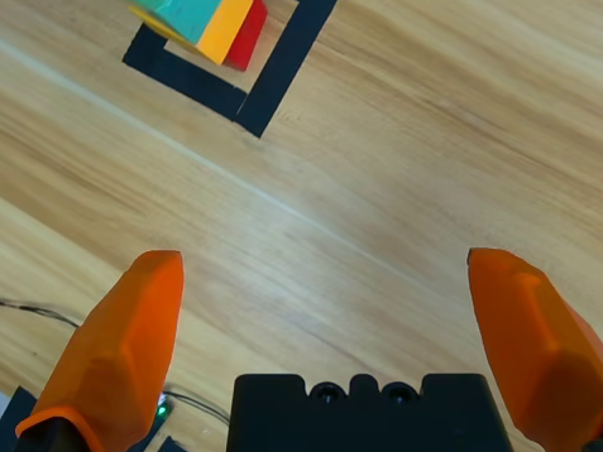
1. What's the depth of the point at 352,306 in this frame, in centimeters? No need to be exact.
31cm
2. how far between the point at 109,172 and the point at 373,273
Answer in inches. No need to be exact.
7in
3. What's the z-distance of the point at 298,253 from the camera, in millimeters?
311mm
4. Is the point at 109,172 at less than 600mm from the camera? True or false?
True
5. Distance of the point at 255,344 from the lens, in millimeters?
317mm
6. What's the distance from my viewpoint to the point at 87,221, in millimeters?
326mm
